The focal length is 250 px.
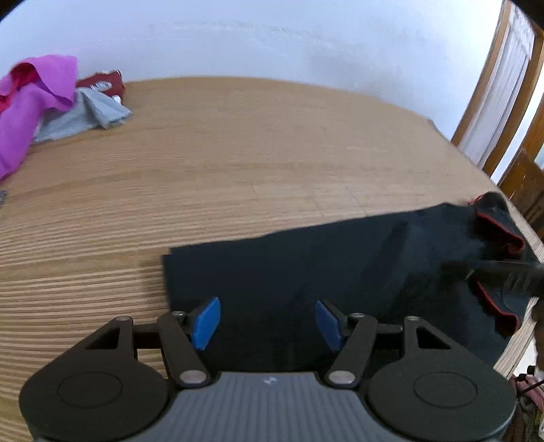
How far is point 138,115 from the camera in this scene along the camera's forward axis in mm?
407

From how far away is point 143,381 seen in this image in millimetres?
55

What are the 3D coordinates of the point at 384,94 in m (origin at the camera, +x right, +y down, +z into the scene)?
(0.443, -0.557, 0.807)

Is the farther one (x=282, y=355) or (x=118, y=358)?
(x=282, y=355)

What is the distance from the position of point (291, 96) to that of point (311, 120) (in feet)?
0.50

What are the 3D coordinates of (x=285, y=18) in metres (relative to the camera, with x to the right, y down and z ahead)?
(0.045, -0.627, 0.530)

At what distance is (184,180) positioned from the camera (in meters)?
0.30

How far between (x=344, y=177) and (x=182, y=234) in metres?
0.25

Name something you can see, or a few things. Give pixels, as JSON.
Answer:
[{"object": "dark garment", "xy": [305, 265]}]

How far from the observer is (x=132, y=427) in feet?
0.13

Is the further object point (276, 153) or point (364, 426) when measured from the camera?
point (276, 153)

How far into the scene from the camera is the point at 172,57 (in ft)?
1.75

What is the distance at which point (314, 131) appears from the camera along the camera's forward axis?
46.2 cm

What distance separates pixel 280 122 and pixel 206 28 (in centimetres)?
39.2

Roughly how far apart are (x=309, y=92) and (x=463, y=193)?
0.50 meters

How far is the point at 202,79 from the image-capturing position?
1.959 ft

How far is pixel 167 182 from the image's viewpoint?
11.32 inches

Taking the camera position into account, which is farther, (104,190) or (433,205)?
(433,205)
